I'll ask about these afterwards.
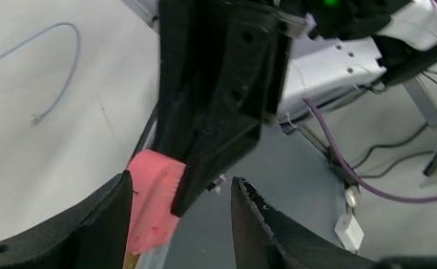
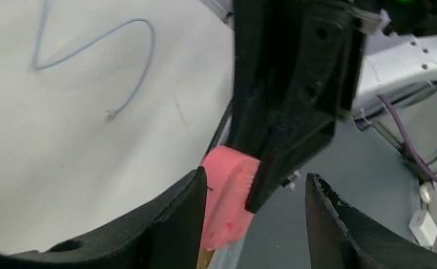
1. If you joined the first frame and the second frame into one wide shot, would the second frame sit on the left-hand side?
yes
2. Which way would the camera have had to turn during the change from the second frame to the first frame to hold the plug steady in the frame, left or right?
left
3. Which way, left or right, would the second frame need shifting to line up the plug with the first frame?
left
